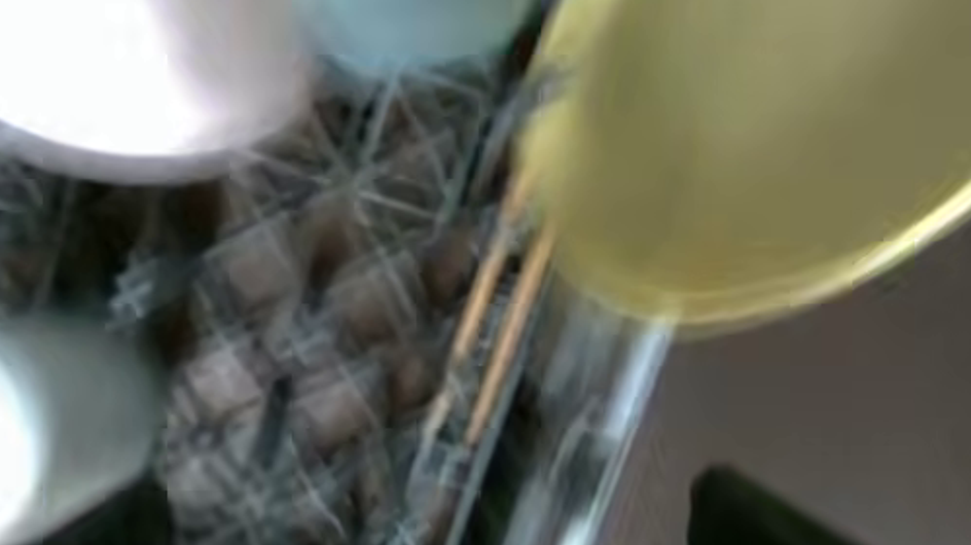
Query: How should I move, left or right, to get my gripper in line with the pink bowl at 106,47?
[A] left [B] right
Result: A
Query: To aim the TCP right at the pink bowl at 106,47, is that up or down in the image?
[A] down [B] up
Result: B
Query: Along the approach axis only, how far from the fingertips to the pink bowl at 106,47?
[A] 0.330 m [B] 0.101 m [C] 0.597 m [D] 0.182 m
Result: B
